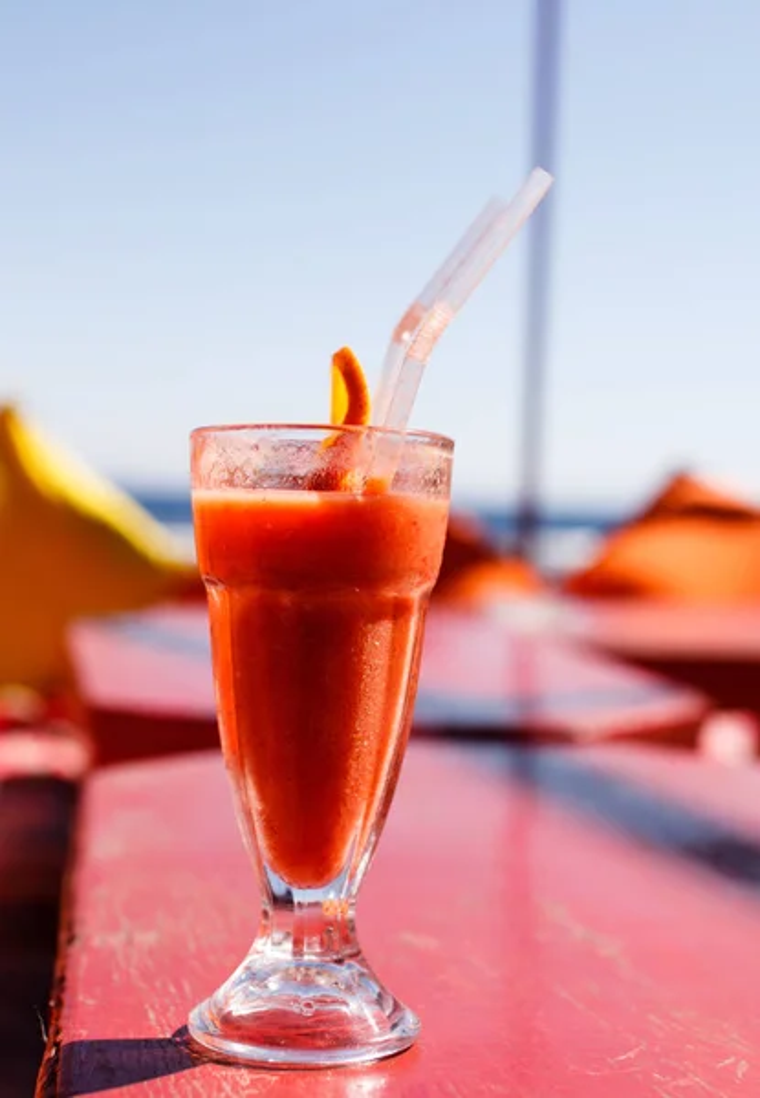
**Question:** What's the span of the glass base located at <303, 1014> along its longest direction?
**Answer:** 2.5 inches

**Question:** The tall glass located at <315, 710>: how long?
**Answer:** 7.3 inches

**Question:** Length of the straight line joining the glass base located at <303, 1014> and the clear plastic straw located at <444, 308>?
**Answer:** 8.3 inches

**Question:** What is the distance between the orange slice garnish located at <343, 416> and the tall glass located at <315, 710>, measured point to point?
**Answer:** 3.5 inches

**Question:** How far from the camera would you say the glass rim located at <330, 429> is?
**Answer:** 24.9 inches

**Question:** How long is the glass rim located at <330, 429> physically?
**Answer:** 3.0 inches

**Question:** Give me the range from the camera to the clear plastic straw located at <444, 308>.
**Answer:** 25.7 inches

